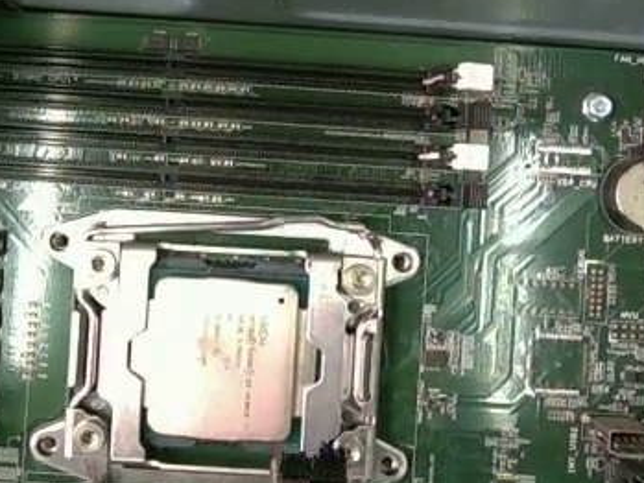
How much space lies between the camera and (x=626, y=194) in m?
0.205

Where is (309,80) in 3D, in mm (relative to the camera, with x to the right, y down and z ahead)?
(-4, -44, 197)

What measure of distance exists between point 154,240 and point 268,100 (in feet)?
0.161

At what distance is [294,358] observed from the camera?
19.7 centimetres

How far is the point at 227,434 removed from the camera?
196mm

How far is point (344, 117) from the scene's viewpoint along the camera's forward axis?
19.8cm

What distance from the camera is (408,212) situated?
205mm

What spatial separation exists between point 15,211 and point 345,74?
0.320 ft

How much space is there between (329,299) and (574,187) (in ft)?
0.249

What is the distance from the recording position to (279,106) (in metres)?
0.196

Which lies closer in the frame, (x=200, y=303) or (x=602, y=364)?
(x=200, y=303)

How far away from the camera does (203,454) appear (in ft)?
0.661

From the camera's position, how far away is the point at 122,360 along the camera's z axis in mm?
193

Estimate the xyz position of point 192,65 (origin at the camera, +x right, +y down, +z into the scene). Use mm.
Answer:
(-35, -48, 194)

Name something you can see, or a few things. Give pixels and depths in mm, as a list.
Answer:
- green motherboard (532, 334): 211 mm
- round coin battery (643, 194): 206 mm
- small flat square cpu (222, 356): 194 mm
- thin silver metal cpu cover (364, 318): 200 mm

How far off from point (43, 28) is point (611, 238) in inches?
6.60
